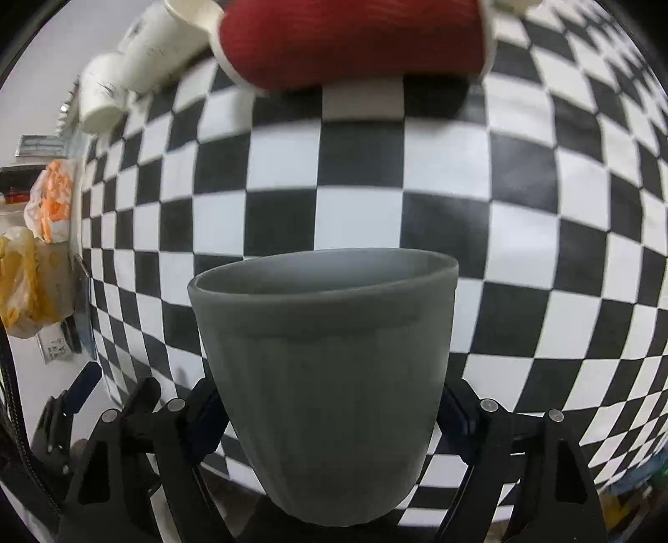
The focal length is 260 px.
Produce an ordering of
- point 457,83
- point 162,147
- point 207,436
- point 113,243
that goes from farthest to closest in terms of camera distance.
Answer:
point 113,243
point 162,147
point 457,83
point 207,436

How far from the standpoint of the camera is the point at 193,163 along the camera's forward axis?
0.140m

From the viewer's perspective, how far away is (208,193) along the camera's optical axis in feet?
0.461

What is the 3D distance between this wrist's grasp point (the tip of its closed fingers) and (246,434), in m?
0.070

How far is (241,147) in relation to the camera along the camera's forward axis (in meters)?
0.129

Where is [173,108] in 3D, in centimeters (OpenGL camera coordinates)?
(-12.6, 13.9, -13.9)

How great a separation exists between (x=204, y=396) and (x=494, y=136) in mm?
168

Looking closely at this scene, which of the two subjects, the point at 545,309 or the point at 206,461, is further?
the point at 206,461

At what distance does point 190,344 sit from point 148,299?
5.8cm

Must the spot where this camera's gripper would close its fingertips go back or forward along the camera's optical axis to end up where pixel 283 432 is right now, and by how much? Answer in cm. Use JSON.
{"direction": "back", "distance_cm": 7.2}

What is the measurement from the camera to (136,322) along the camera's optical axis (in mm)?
190

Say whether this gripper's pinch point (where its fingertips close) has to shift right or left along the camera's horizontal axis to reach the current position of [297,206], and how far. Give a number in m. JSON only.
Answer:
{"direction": "left", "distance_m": 0.019}

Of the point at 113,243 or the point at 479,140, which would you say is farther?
the point at 113,243

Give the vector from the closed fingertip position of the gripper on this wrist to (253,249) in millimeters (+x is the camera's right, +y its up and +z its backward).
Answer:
(-45, 56, -9)

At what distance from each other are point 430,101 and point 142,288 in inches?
9.60

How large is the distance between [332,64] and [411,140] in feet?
0.170

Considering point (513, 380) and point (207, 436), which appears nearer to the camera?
point (207, 436)

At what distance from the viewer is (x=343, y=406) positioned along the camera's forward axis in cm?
5.3

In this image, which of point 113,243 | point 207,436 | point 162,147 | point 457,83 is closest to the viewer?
point 207,436

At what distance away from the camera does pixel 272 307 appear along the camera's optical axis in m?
0.046

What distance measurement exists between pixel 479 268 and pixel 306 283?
0.082 metres

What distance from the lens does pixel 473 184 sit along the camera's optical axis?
0.101 meters

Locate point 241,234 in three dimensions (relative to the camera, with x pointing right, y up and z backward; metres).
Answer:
(-0.052, 0.028, -0.139)

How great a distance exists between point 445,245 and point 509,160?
5.7 centimetres

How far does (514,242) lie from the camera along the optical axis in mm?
100

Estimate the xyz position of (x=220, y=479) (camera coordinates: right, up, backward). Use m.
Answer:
(-0.123, -0.215, -0.202)

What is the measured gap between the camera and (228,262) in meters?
0.145
